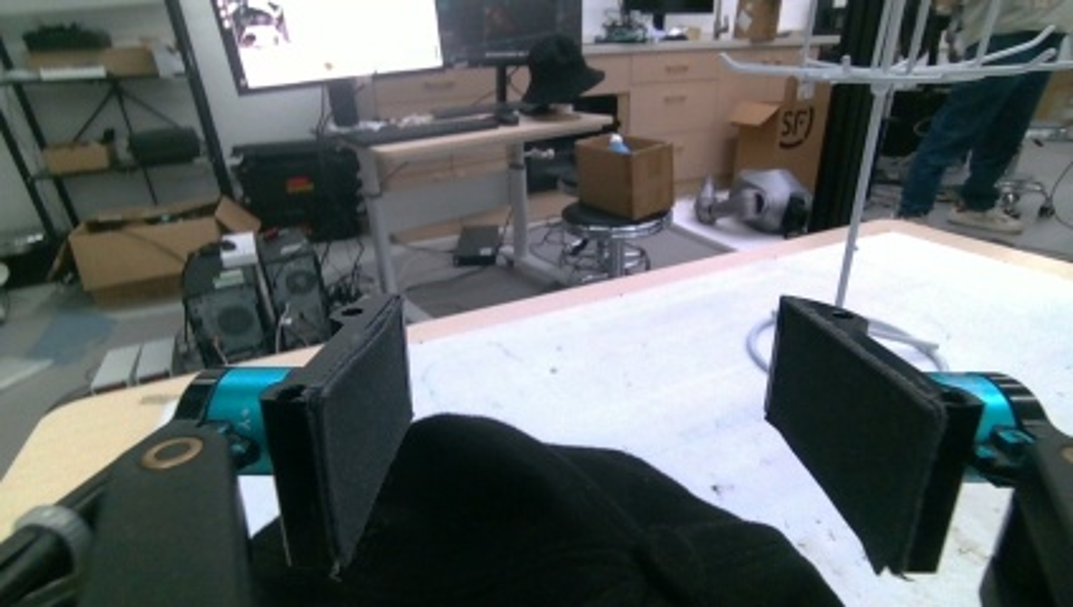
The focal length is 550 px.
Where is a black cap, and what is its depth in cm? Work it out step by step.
Location: (565, 77)
Endpoints: (524, 101), (580, 50)
Size in the image = √((580 - 524)² + (101 - 50)²) = 76 px
Actual size ≈ 22.6 cm
Depth = focal length · actual size / size in the image = 550 · 22.6 / 76 = 163.6 cm
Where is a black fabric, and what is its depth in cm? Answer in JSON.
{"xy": [520, 522], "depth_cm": 17.0}
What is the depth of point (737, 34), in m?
3.145
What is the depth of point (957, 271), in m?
0.561
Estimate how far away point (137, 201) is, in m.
2.605
